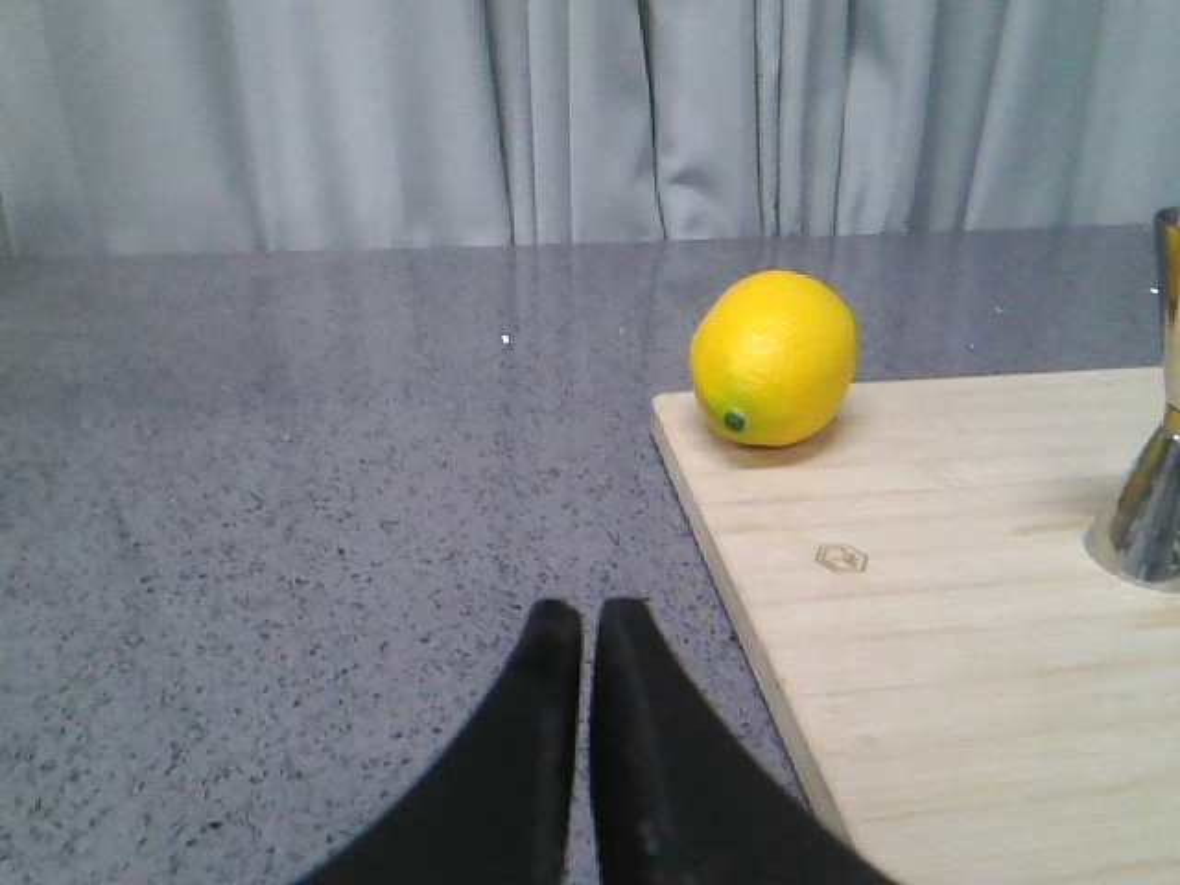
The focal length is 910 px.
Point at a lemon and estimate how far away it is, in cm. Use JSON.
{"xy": [771, 351], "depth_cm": 35.2}
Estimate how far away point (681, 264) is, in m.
0.688
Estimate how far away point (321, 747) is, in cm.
26.3
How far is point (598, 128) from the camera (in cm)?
70.1
